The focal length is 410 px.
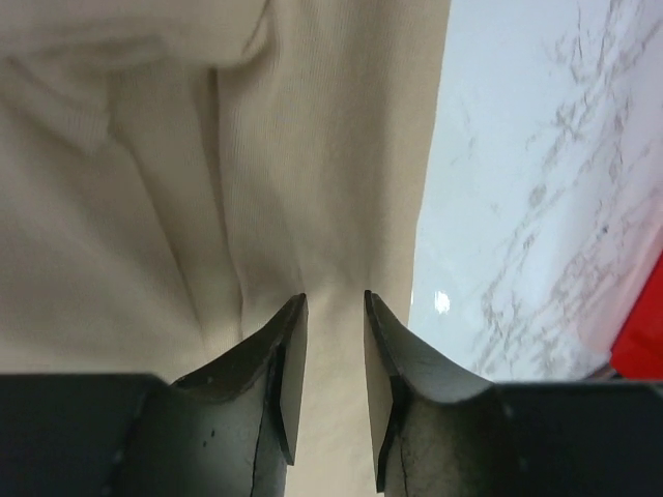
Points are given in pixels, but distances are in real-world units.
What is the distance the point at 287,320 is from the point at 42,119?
7.6cm

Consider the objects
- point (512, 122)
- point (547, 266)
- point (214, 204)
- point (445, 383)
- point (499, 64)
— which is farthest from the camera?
point (547, 266)

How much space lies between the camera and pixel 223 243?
0.13m

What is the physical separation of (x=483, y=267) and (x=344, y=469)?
16.0 cm

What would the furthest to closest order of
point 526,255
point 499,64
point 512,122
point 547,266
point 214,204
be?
point 547,266 → point 526,255 → point 512,122 → point 499,64 → point 214,204

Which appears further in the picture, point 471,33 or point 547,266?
point 547,266

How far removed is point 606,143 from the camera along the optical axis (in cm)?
21.4

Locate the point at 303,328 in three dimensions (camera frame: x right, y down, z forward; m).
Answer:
(-0.011, 0.025, 0.128)

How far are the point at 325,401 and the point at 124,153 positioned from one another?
0.15 m

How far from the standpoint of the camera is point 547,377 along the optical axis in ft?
1.23

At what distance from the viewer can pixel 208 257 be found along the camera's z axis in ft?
0.43

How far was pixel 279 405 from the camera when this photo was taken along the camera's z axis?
0.269 ft

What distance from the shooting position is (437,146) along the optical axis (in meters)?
0.16

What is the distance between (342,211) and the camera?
14.5cm

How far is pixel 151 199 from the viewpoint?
11.2 cm

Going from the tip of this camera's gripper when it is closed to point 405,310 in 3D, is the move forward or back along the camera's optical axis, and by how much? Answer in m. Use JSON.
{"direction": "forward", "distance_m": 0.049}

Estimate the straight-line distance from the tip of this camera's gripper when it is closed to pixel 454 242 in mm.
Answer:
76

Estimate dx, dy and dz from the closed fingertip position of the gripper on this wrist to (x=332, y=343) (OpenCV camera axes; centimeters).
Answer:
(-0.1, 2.2, 3.1)

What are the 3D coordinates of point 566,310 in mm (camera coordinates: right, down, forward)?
(176, 46, 310)

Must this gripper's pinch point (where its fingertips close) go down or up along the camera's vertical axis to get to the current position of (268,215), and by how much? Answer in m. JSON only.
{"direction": "up", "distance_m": 0.030}

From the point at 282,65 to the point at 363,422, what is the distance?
0.20 m

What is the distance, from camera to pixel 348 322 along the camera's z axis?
0.585 ft

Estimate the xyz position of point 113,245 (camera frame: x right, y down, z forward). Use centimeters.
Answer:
(-6.3, -0.1, 11.4)

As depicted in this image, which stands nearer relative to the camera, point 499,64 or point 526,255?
point 499,64

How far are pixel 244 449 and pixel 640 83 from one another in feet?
0.80

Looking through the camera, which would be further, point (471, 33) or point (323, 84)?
point (471, 33)

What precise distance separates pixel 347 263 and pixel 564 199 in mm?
141
